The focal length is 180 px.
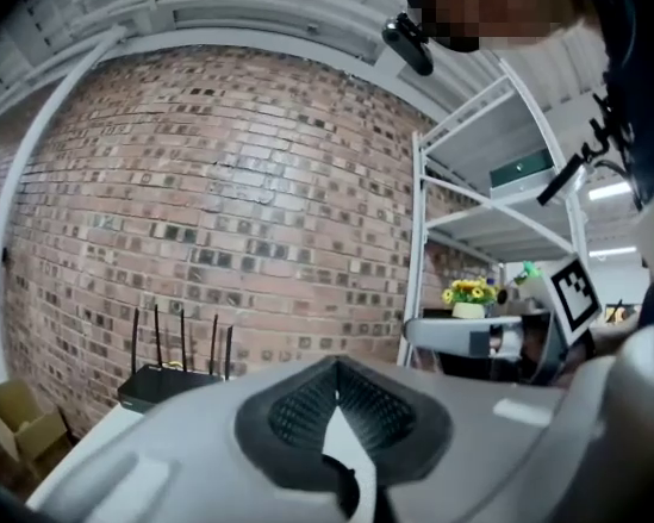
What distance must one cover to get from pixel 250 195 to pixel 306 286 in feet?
1.25

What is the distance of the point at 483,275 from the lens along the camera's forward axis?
0.98 meters

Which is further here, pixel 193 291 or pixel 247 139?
pixel 247 139

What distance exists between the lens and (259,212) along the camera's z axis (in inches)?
23.44

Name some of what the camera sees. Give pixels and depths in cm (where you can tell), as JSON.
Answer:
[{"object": "router", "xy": [167, 386]}, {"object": "brick wall", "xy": [215, 205], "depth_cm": 54.9}]

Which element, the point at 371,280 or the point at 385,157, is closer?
the point at 371,280

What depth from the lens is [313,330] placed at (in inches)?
24.39

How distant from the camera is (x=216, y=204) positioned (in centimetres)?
55.0

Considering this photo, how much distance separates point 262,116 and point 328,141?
0.997 feet

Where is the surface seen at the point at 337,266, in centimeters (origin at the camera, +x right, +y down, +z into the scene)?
(4.0, 1.8, 66.8)

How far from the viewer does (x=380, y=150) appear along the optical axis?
787mm

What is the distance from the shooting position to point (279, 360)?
1.869 ft

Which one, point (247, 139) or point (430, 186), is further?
point (430, 186)

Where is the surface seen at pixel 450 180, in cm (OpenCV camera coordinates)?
(75.3, -49.9, 91.9)

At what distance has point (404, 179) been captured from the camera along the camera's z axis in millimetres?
815

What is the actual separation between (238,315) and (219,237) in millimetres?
269

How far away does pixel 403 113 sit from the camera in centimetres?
88.4

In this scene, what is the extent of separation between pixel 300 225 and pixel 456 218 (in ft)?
1.97
